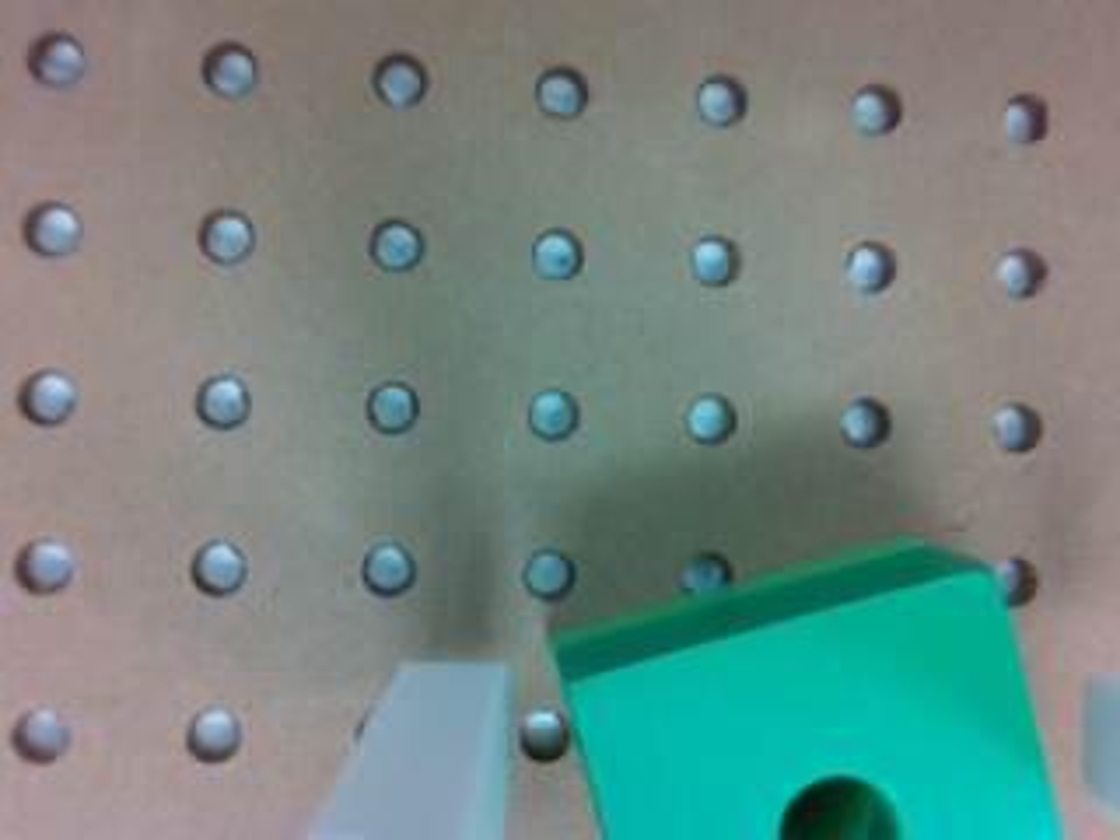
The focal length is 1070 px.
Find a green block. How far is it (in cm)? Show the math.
Location: (834, 698)
Edges: (589, 783), (1021, 678)
Span in the image = sqrt((1021 - 589)**2 + (783 - 678)**2) = 445 px
Actual span ~ 5.9 cm
Distance from the camera = focal length * actual span / span in the image = 1070 * 5.9 / 445 = 14.2 cm
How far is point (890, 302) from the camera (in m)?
0.175
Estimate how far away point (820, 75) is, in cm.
17.4
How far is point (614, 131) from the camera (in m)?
0.170
